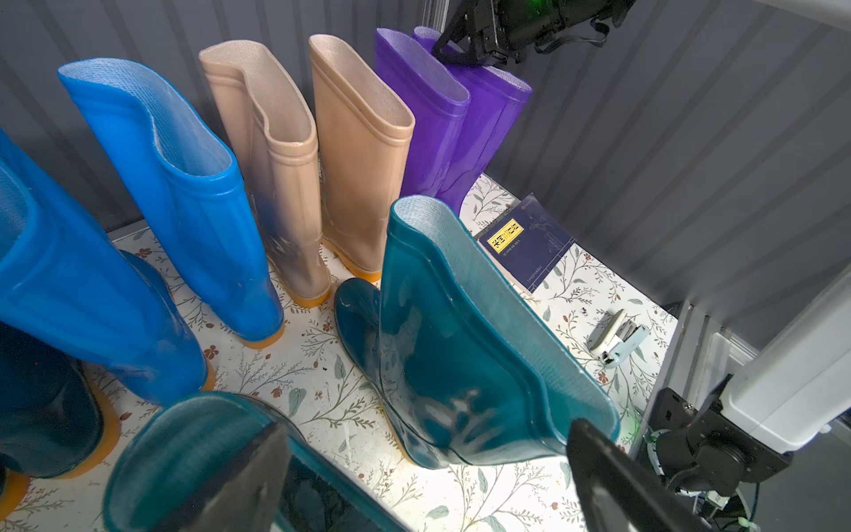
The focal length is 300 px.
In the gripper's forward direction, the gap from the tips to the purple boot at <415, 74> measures 30.0 centimetres.
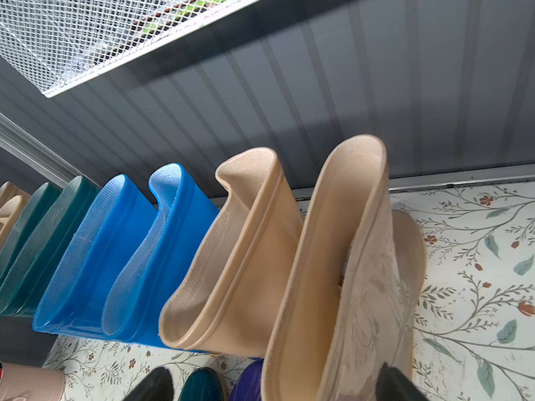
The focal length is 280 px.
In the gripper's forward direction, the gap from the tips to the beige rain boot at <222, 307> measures 8.2 centimetres.
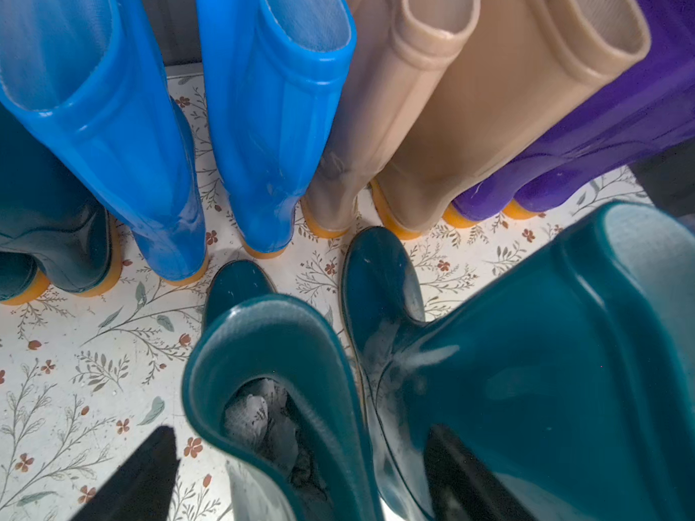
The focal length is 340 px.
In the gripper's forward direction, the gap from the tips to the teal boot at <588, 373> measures 2.4 centimetres.
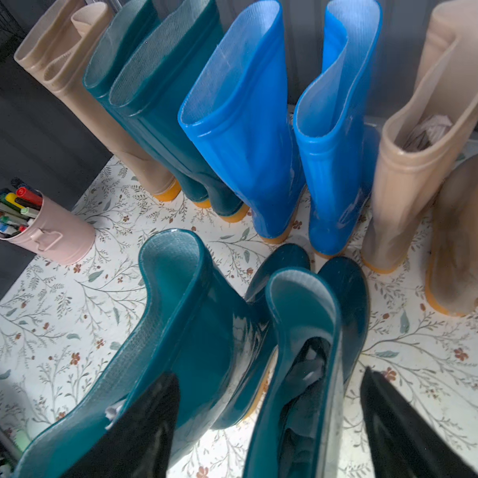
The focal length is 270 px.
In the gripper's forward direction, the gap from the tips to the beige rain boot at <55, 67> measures 31.8 centimetres.
